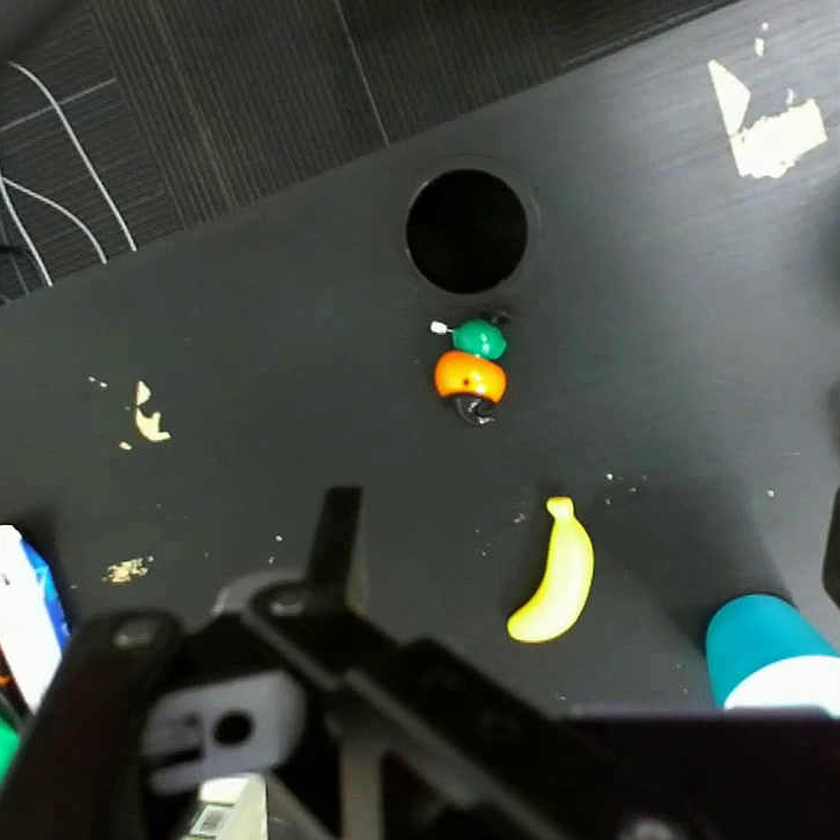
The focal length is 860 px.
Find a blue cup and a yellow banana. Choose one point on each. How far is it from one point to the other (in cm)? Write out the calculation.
Blue cup: at (761, 634), depth ~ 47.7 cm
Yellow banana: at (544, 620), depth ~ 54.0 cm
Offset across the image ~ 11.3 cm
Depth offset = 54.0 - 47.7 = 6.3 cm
Straight-line distance = sqrt(offset across the image**2 + depth offset**2) = sqrt(11.3**2 + 6.3**2) = 12.9 cm
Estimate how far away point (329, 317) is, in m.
0.532
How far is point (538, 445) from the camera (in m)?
0.535
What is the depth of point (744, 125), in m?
0.477
